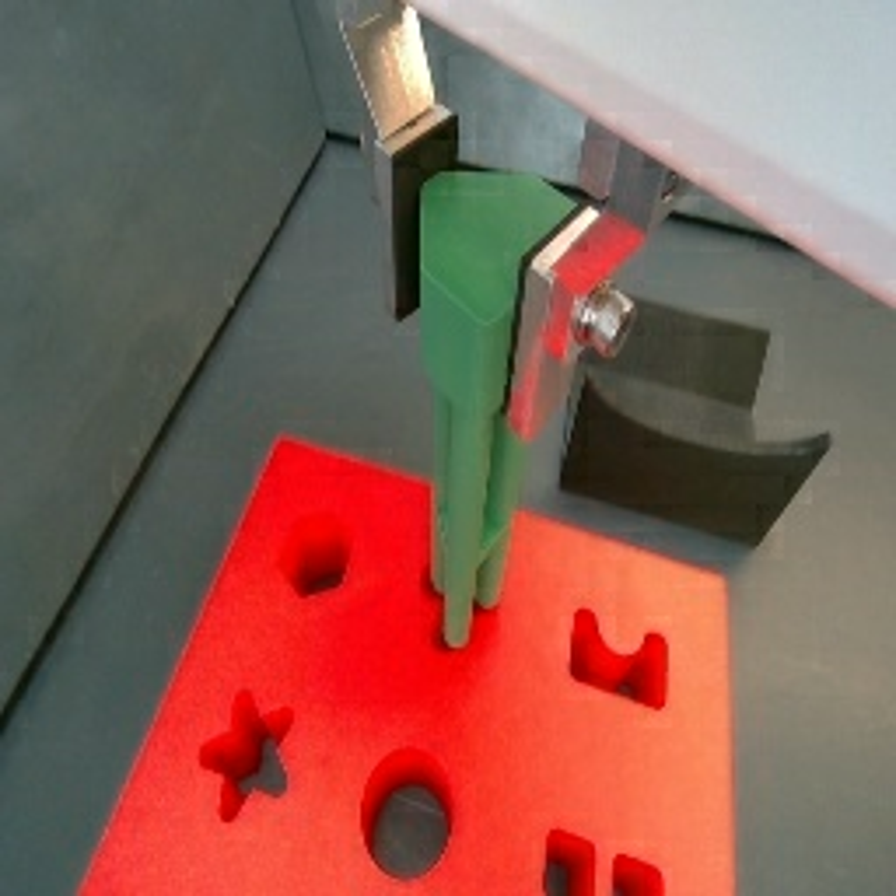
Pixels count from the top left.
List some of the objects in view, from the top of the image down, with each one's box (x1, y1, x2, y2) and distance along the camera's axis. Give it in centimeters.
black curved block: [560, 301, 830, 546], 28.5 cm
red shape sorting board: [84, 441, 735, 896], 22.4 cm

